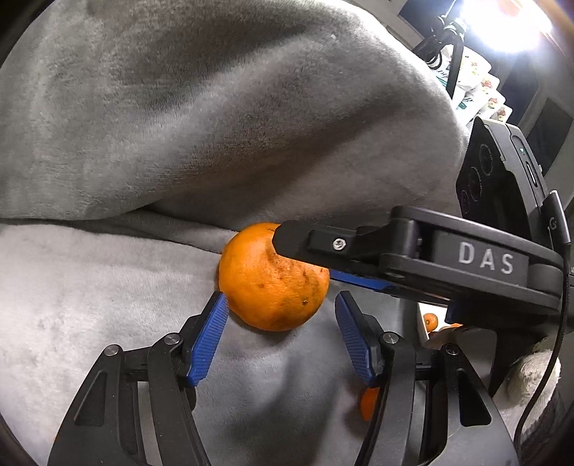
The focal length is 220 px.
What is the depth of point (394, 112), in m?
0.117
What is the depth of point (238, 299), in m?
0.120
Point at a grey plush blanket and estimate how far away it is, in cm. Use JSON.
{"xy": [230, 115], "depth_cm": 9.2}
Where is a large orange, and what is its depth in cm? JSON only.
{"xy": [276, 293], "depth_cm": 11.5}
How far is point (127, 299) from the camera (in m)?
0.112
